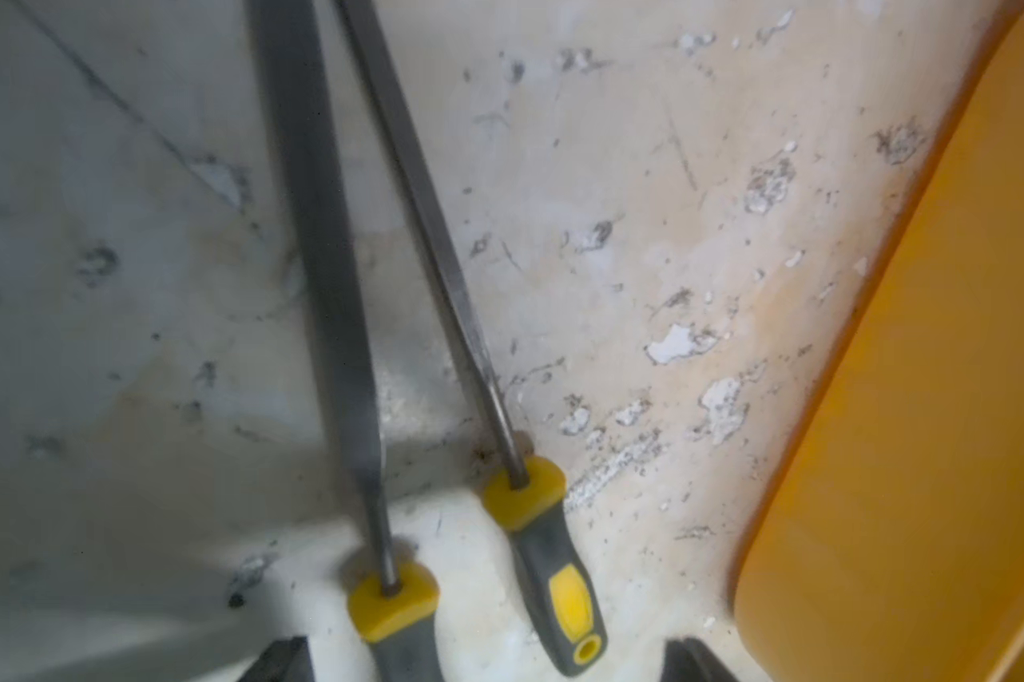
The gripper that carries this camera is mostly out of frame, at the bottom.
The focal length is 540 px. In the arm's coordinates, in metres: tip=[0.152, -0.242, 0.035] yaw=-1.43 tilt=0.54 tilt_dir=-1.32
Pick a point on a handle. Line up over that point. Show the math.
Handle: pixel (529, 510)
Going straight down, the gripper lands at: (435, 570)
Gap right in the image ~ 0.015 m
Gap up in the image ~ 0.016 m
Image right, in the arm's axes = (cos(yaw), sin(yaw)) = (cos(-1.43), sin(-1.43)) = (0.140, -0.990)
Image up, in the arm's axes = (-sin(yaw), cos(yaw)) = (0.990, 0.140)
Move = gap right * image right + gap up * image up = 0.015 * (0.140, -0.990) + 0.016 * (0.990, 0.140) = (0.018, -0.013) m
Target = tip + move = (0.152, -0.242) + (0.018, -0.013) = (0.170, -0.255) m
Length of the move = sqrt(0.018**2 + (-0.013)**2) = 0.022 m
Already lined up (within 0.02 m)? 0.022 >= 0.02, so no
